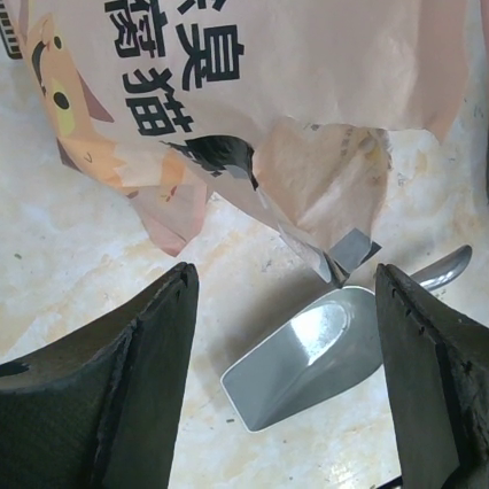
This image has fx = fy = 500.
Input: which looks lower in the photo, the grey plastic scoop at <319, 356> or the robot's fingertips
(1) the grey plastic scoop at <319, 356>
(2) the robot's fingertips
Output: 1
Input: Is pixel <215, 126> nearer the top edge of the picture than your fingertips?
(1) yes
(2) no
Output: 1
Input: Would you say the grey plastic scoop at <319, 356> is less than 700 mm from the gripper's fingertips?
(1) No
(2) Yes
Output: 2
